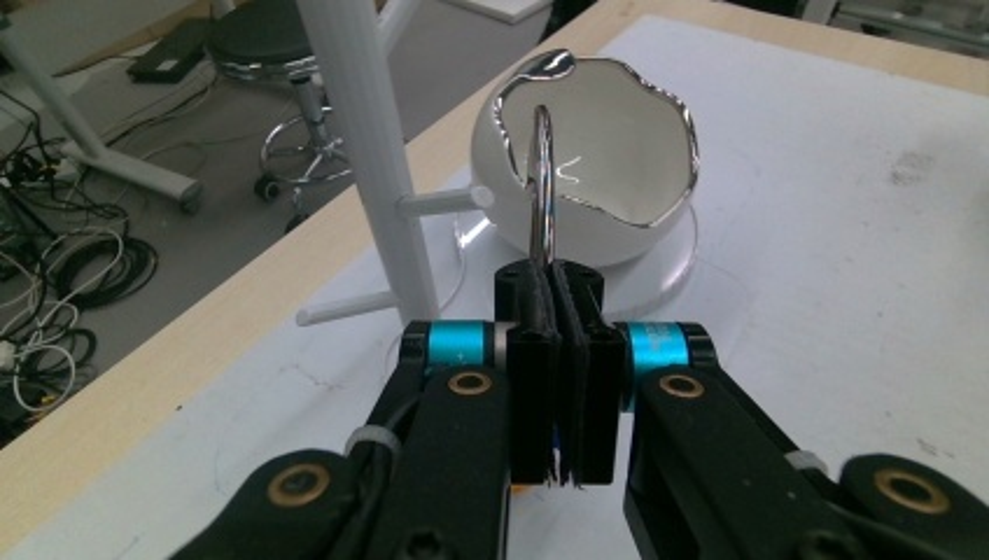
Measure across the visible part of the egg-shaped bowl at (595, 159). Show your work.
Physical span ≈ 13.0 cm
Edges: (471, 134), (692, 182)
Span in the image = sqrt((692 - 471)^2 + (182 - 134)^2) = 226 px
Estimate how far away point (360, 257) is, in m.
0.356
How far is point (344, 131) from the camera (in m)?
0.162
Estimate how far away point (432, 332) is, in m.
0.088
